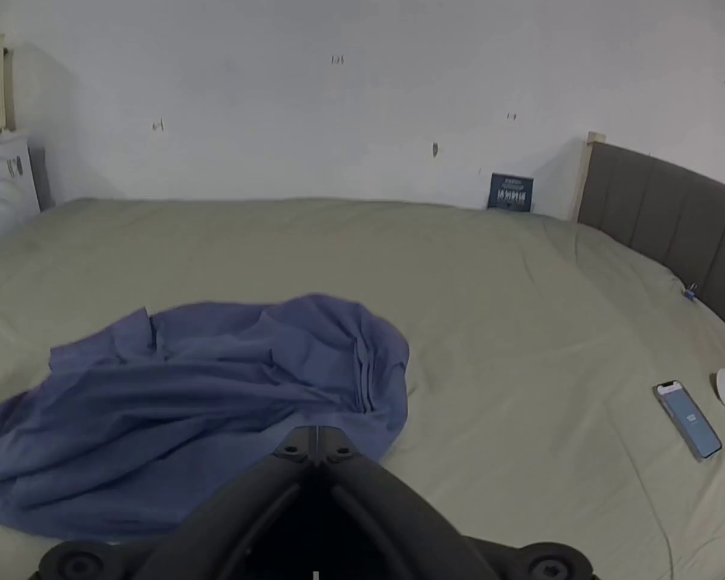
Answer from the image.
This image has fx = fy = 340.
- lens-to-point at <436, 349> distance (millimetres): 439
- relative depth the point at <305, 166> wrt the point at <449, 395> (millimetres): 713
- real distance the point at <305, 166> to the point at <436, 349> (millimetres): 858
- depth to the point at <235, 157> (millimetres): 1050
